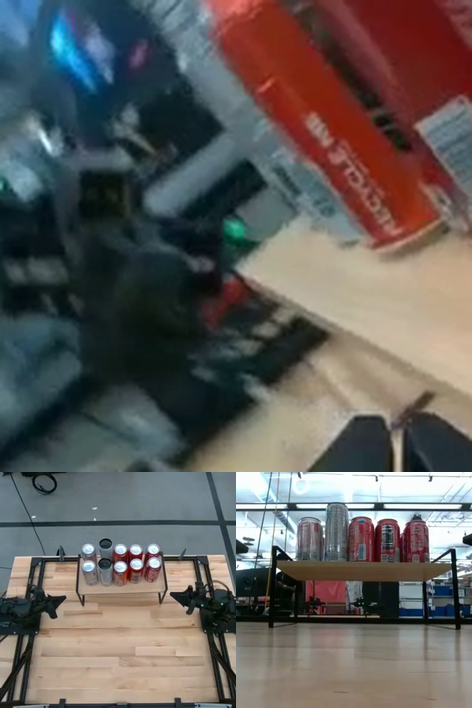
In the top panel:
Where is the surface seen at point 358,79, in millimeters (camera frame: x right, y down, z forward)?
(37, -46, 256)

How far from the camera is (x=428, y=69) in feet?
0.755

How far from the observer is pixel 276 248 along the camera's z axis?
1.622 ft

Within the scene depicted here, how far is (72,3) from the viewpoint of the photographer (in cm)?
128.1

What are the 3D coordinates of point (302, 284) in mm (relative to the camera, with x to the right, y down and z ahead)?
(31, 22, 390)

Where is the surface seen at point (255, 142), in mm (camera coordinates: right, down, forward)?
(10, -40, 380)

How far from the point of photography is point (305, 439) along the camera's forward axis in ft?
2.065

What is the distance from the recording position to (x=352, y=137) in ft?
0.976

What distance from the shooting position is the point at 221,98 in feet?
1.231

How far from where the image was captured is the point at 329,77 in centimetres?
29.2

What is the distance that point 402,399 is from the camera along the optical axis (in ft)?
1.882

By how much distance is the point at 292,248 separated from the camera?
0.465 metres

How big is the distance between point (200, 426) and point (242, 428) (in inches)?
2.01
